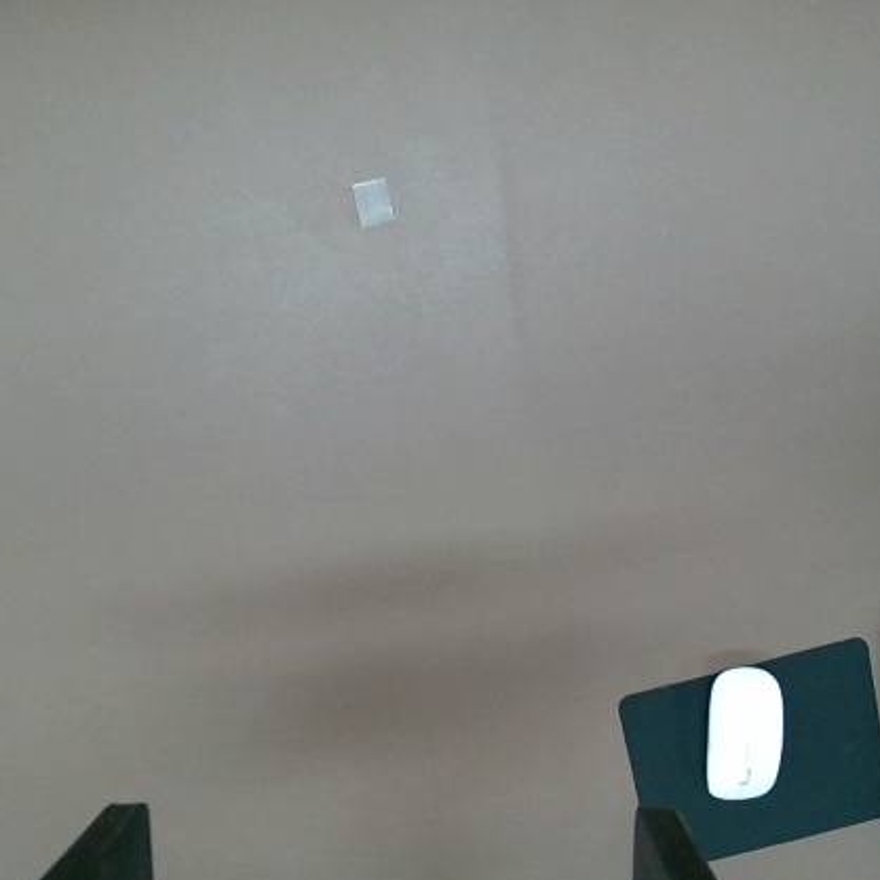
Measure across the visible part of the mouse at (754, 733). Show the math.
True span ~ 6.0 cm
Opposite edges: (708, 733), (781, 733)
Span in pixels = 781 - 708 = 73 px
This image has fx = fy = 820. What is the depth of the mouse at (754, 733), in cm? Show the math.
Depth = focal length * true span / span in pixels = 820 * 6.0 / 73 = 67.4 cm
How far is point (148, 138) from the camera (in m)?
0.563
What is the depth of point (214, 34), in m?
0.552
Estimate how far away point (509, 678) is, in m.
0.646
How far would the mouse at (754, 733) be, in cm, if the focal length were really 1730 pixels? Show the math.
Depth = focal length * true span / span in pixels = 1730 * 6.0 / 73 = 142.2 cm
